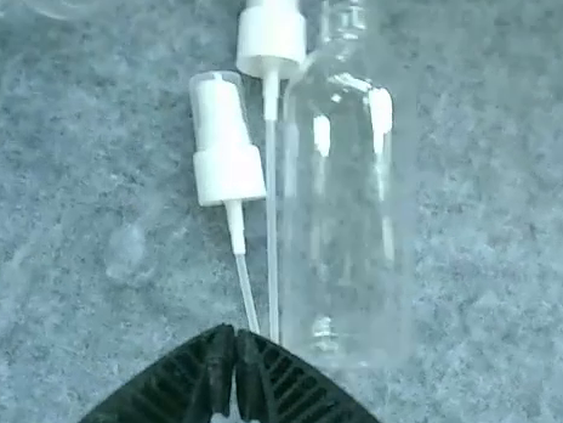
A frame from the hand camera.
Quick one: depth of the surface at (217,88)? Round it.
Answer: 18cm
What's the depth of the surface at (350,334) in this frame? Round it.
Answer: 20cm
Please tell me the depth of the surface at (254,65) as seen from the camera. Round it.
Answer: 18cm
